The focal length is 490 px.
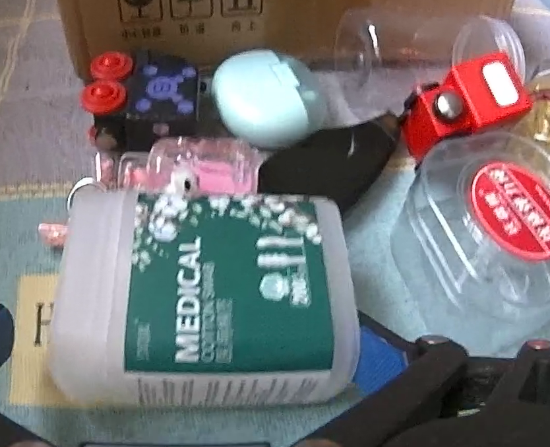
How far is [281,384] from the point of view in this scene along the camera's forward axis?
0.125 meters

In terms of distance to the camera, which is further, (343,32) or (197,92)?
(343,32)

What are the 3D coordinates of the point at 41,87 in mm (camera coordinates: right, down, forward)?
(-120, -71, 228)

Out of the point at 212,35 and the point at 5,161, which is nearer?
the point at 5,161

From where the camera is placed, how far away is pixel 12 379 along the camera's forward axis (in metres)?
0.144

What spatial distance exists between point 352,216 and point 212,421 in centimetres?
10.0

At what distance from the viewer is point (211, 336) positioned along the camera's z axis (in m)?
0.122

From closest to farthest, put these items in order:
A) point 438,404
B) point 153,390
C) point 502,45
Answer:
point 438,404, point 153,390, point 502,45

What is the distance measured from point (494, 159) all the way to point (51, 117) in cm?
20.0

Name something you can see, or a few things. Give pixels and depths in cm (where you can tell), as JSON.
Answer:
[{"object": "red label", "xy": [503, 225], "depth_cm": 15.7}, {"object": "red toy", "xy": [467, 100], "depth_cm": 18.0}, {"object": "pink keychain", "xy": [193, 169], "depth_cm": 17.4}, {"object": "mint case", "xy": [266, 100], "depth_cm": 20.9}, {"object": "green MEDICAL label", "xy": [203, 301], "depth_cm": 12.6}, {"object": "clear tube", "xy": [424, 40]}]

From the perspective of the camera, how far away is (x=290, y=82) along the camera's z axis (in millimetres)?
216

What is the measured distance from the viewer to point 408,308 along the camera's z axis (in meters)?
0.181

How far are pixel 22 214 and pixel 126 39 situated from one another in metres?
0.098

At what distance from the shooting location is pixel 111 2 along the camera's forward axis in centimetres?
19.8

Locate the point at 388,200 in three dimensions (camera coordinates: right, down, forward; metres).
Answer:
(0.049, -0.009, 0.209)

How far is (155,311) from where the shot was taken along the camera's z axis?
4.81 inches

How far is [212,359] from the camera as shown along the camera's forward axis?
12.0 cm
